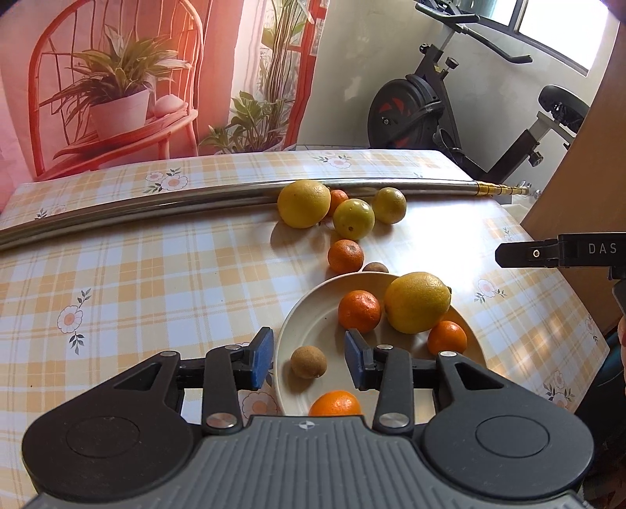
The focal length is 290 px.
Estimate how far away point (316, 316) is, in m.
0.254
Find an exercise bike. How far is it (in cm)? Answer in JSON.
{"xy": [446, 107], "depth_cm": 95.0}
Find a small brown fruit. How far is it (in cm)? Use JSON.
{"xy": [308, 362], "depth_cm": 21.1}
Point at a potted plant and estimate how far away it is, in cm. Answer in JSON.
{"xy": [114, 102], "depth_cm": 41.5}
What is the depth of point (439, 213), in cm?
42.5
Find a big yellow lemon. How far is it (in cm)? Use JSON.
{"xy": [417, 302], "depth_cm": 23.4}
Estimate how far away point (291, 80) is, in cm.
81.7
